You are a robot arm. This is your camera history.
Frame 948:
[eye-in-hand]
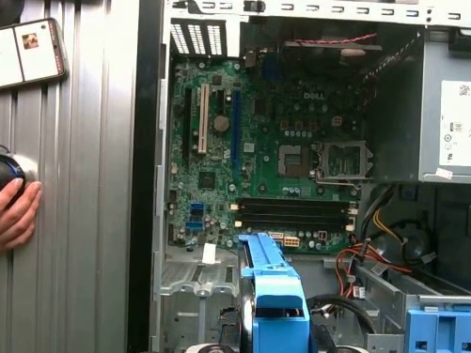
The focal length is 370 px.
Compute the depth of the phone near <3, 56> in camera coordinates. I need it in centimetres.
49.1

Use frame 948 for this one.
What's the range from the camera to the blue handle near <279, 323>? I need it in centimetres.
13.5

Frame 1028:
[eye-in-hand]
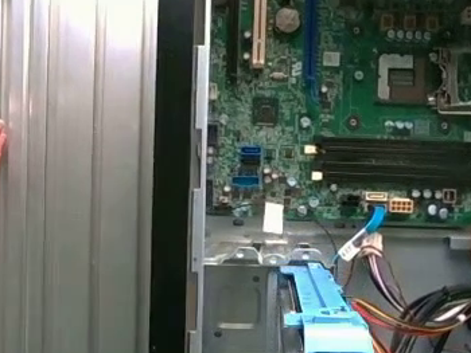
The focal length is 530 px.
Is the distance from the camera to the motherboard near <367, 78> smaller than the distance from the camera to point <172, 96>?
No

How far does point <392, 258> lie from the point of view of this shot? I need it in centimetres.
43.5

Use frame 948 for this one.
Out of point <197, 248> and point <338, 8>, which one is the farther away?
point <197, 248>

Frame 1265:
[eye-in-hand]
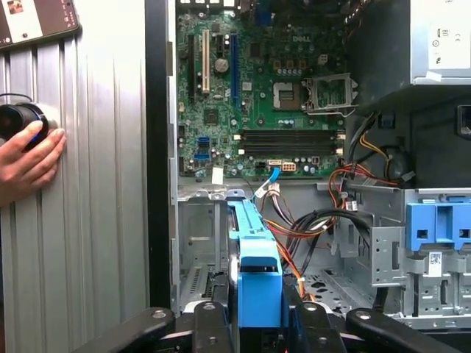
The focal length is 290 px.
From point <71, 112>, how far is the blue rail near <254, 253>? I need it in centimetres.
40.8

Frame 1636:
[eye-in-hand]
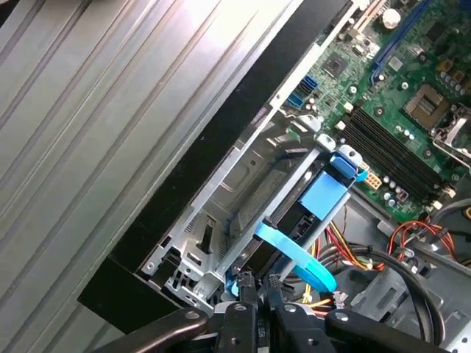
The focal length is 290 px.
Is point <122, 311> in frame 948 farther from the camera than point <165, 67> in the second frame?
Yes

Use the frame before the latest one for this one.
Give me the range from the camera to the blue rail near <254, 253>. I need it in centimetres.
14.1

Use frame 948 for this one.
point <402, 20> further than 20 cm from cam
Yes

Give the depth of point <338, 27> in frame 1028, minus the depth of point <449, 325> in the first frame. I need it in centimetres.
10.4

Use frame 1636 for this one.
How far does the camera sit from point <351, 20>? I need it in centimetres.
30.5

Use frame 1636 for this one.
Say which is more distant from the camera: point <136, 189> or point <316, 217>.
point <136, 189>

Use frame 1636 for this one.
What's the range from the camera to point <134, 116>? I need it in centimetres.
33.3

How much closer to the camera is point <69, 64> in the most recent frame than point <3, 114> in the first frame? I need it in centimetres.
17.5

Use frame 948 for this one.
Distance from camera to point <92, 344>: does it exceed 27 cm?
Yes

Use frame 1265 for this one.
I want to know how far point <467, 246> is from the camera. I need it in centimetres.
28.8

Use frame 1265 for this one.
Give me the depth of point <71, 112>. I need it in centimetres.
42.9

